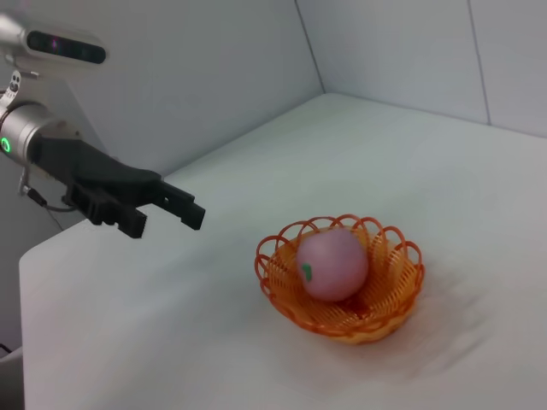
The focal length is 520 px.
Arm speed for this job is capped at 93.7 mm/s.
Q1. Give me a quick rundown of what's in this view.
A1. A woven orange basket sits on a white tabletop with a round pink object inside it. A robot arm with a dark two-finger gripper reaches in from the left. Pale panels stand behind the table.

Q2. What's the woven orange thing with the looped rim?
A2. It's a small basket.

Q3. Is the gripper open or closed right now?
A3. The gripper is open, with a gap between its fingers.

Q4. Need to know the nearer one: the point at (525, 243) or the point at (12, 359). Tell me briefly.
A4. The point at (525, 243).

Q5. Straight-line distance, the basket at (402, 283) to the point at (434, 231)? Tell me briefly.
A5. Just about 3.9in.

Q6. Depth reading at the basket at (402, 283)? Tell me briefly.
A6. 19.4in, roughly.

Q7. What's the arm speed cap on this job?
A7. 93.7 mm/s

